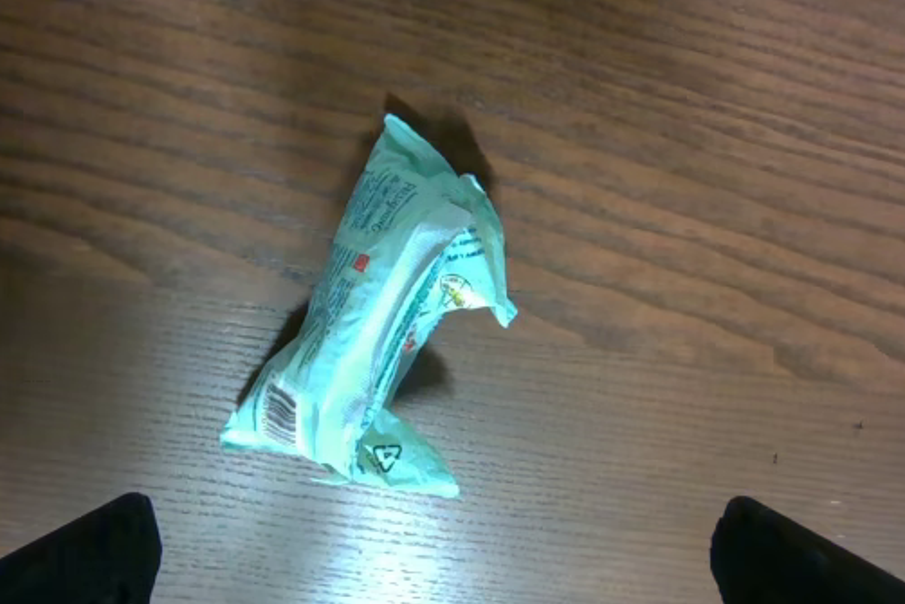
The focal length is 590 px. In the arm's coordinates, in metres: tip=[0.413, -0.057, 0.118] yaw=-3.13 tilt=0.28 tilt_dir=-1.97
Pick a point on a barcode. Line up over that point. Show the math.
Barcode: at (280, 402)
Going straight down, the gripper lands at: (397, 383)
Error right in the image ≈ -0.036 m
Error up in the image ≈ -0.009 m
Image right, in the arm's axes = (cos(yaw), sin(yaw)) = (cos(-3.13), sin(-3.13)) = (-1.000, -0.012)
Image up, in the arm's axes = (-sin(yaw), cos(yaw)) = (0.012, -1.000)
Move = error right × image right + error up × image up = -0.036 × (-1.000, -0.012) + (-0.009) × (0.012, -1.000) = (0.036, 0.009) m
Goal = tip + move = (0.413, -0.057) + (0.036, 0.009) = (0.449, -0.048) m
Length of the move = √(0.036² + 0.009²) = 0.037 m
Lined up before moving (within 0.02 m)? 0.037 ≥ 0.02, so no
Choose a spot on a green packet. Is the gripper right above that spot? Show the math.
Green packet: at (413, 269)
Going straight down, the gripper lands at: (397, 383)
Error right in the image ≈ 0.004 m
Error up in the image ≈ 0.034 m
Image right, in the arm's axes = (cos(yaw), sin(yaw)) = (cos(-3.13), sin(-3.13)) = (-1.000, -0.012)
Image up, in the arm's axes = (-sin(yaw), cos(yaw)) = (0.012, -1.000)
Move = error right × image right + error up × image up = 0.004 × (-1.000, -0.012) + 0.034 × (0.012, -1.000) = (-0.004, -0.034) m
Goal = tip + move = (0.413, -0.057) + (-0.004, -0.034) = (0.409, -0.091) m
Length of the move = √((-0.004)² + (-0.034)²) = 0.034 m
Lined up (within 0.02 m)? 0.034 ≥ 0.02, so no
